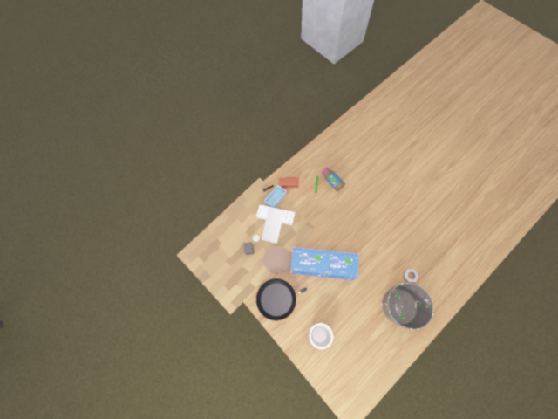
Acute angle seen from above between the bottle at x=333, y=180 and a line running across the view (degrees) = 52
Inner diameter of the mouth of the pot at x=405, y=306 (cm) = 12.3
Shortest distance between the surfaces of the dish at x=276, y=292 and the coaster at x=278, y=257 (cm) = 2.3
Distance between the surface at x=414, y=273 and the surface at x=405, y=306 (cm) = 10.7
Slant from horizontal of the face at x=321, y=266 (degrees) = 0
